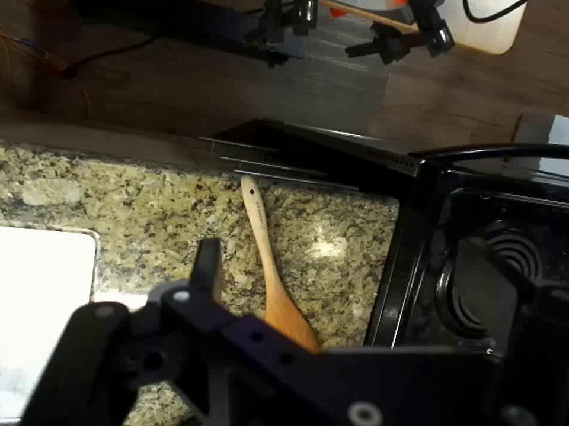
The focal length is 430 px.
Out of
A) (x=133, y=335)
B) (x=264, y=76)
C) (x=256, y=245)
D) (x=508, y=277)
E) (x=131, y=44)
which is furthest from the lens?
(x=264, y=76)

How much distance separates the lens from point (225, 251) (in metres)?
0.557

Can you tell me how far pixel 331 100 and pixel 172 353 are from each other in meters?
1.502

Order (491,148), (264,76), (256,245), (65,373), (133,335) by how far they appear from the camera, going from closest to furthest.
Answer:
(65,373) < (133,335) < (256,245) < (491,148) < (264,76)

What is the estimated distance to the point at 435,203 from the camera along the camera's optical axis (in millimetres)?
604

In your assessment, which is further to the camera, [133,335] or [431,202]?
[431,202]

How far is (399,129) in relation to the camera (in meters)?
1.627

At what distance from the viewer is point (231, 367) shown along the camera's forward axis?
0.294 feet

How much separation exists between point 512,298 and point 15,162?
1.607 ft

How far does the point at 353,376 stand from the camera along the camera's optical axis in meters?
0.084

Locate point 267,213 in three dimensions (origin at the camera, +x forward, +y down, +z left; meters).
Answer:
(0.562, 0.000, 0.023)

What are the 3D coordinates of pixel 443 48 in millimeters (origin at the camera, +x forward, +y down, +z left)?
(478, -177, -170)

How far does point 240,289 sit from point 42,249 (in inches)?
12.04

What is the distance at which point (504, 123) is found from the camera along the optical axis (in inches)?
67.29

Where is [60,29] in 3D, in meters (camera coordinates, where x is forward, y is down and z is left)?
(1.229, -0.535, 0.652)

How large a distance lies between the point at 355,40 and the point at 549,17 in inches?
28.78

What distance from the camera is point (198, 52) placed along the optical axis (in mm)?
1367

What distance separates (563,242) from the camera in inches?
26.63

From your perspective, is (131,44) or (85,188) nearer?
(85,188)

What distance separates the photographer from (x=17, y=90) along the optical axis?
123.4cm

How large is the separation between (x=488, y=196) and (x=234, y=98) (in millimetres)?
1004

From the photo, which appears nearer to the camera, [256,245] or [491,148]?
[256,245]

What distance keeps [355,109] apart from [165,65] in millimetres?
673
